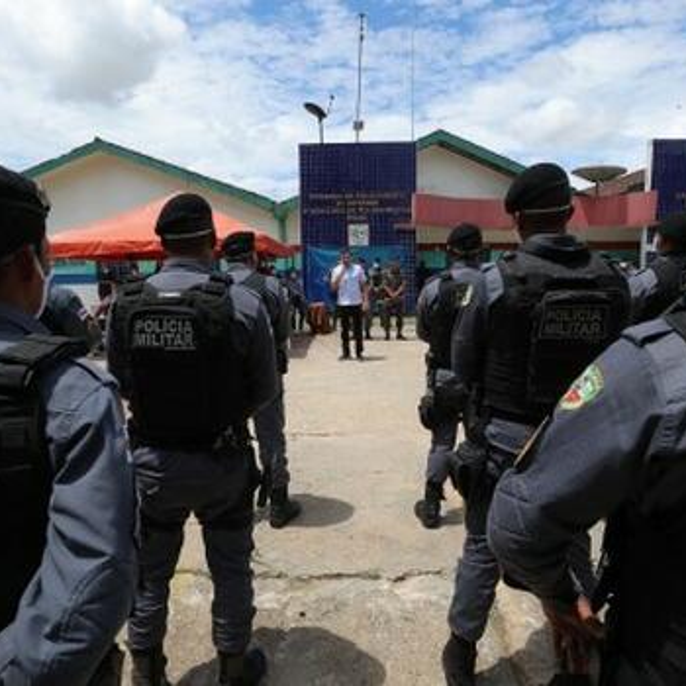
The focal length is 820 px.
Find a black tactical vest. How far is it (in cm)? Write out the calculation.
Location: (547, 328)
Edge pixels: (500, 416), (588, 251)
Apparent span = √((588 − 500)² + (416 − 251)²) = 187 px
Real span ≈ 55.2 cm
Distance from the camera = focal length × real span ÷ apparent span = 820 × 55.2 ÷ 187 = 242.1 cm
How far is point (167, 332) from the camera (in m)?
2.43
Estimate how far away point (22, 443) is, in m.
1.39
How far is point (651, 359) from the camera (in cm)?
137.8
